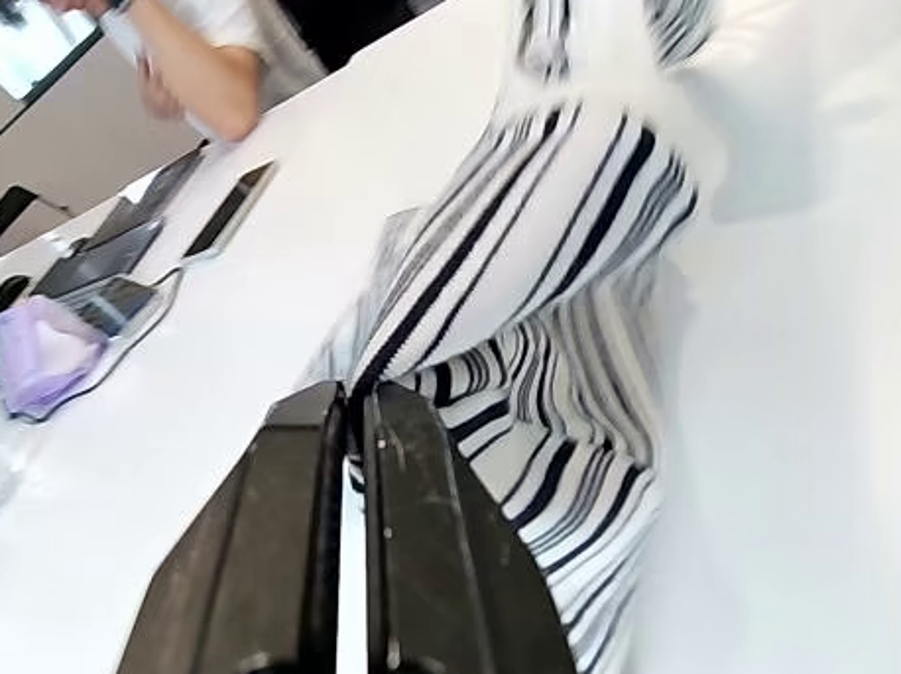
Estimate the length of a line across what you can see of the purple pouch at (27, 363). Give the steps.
Actual size ≈ 10.3 cm
Edges: (4, 397), (67, 309)
Apparent size = √((67 - 4)² + (397 - 309)²) = 108 px
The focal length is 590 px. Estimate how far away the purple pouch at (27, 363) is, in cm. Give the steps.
Depth = focal length · actual size / apparent size = 590 · 10.3 / 108 = 56.3 cm
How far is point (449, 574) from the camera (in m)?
0.059
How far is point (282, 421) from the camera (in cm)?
7.7
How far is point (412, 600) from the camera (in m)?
0.057
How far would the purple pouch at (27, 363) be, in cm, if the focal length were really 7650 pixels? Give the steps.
Depth = focal length · actual size / apparent size = 7650 · 10.3 / 108 = 729.6 cm
